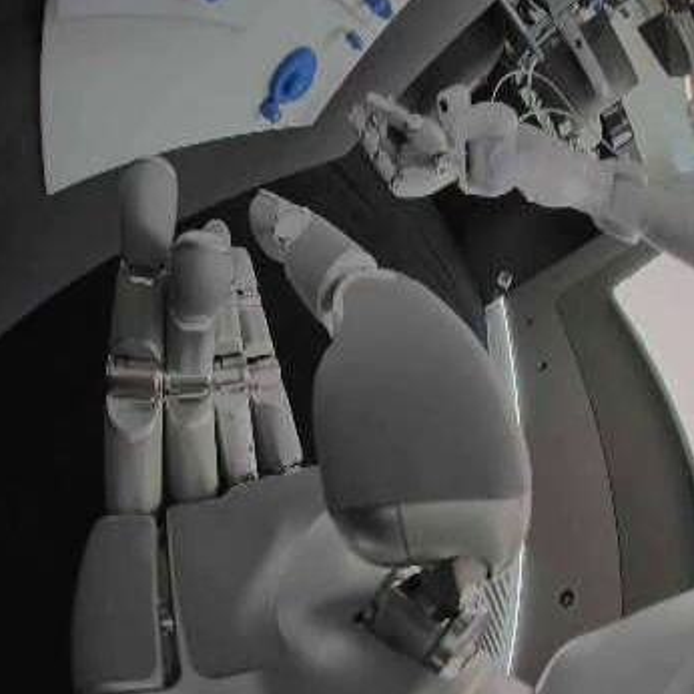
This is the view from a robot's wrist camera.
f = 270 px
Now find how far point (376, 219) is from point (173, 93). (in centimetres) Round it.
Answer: approximately 180 cm
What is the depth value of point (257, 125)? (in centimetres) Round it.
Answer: approximately 28 cm
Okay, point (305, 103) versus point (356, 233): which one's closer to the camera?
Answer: point (305, 103)
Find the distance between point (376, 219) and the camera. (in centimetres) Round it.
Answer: approximately 182 cm
